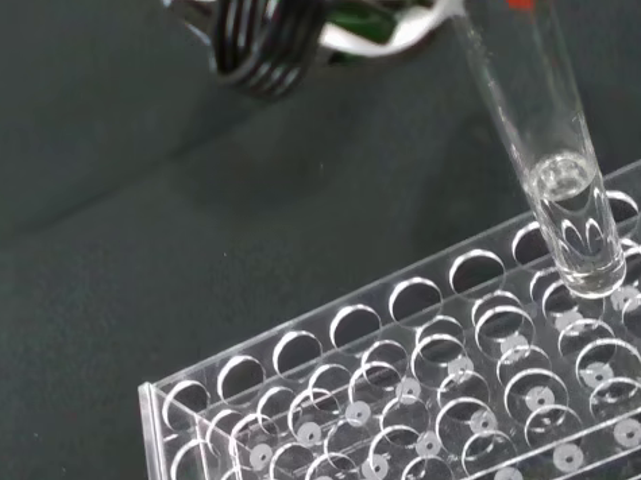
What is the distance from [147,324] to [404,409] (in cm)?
15.9

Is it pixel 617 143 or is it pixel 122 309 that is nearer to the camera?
pixel 617 143

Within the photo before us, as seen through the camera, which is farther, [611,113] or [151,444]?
[611,113]

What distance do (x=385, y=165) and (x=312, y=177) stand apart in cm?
4.0

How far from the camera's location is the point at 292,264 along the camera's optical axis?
40.8cm

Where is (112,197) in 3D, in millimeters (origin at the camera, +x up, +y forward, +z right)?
(25, 484, -123)

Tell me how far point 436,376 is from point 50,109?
1.149 feet

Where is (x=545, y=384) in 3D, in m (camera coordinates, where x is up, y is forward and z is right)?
(-0.054, 0.312, 0.084)

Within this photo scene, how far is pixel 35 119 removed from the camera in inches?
21.76

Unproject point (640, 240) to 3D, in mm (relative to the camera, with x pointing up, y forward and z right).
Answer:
(0, 313, 119)

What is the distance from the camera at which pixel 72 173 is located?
51.0 cm

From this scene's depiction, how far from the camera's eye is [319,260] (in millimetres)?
403

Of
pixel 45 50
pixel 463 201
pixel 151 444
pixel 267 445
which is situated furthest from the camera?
pixel 45 50

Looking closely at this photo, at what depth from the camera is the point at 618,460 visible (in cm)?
30.2

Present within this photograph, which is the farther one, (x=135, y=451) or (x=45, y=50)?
(x=45, y=50)

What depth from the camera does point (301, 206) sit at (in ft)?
1.39

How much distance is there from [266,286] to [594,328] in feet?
0.52

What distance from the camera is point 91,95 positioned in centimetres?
54.2

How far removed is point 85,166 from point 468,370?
29.1cm

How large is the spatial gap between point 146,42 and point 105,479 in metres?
0.29

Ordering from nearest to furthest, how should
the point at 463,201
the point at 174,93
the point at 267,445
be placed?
the point at 267,445, the point at 463,201, the point at 174,93

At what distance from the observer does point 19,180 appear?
0.53 meters

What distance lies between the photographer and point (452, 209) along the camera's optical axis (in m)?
0.39
